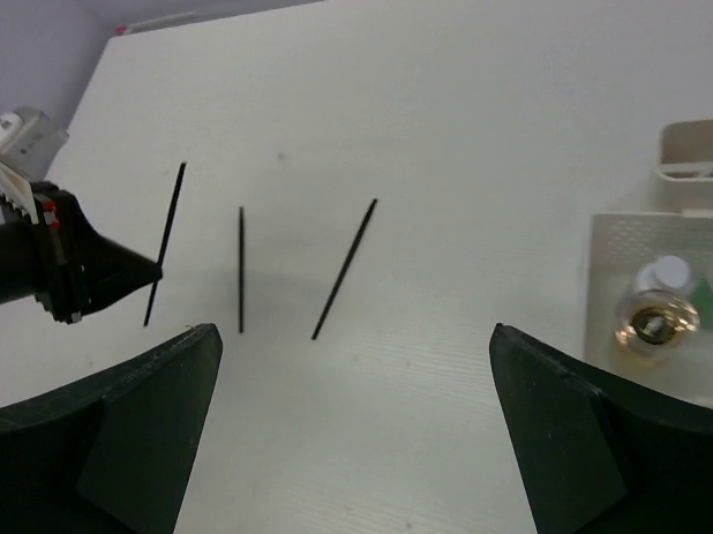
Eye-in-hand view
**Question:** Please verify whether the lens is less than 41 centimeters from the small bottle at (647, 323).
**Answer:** Yes

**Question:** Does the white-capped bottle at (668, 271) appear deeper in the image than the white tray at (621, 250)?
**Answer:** No

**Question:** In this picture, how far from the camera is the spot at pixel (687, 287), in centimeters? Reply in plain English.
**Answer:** About 26.4 centimeters from the camera.

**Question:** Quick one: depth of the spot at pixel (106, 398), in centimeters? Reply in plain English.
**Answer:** Its depth is about 8.3 centimeters.

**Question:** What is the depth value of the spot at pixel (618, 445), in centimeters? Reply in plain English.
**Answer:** 7.4 centimeters or so.

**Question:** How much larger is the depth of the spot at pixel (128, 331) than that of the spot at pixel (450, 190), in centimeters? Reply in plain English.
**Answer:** Looks like 10.3 centimeters.

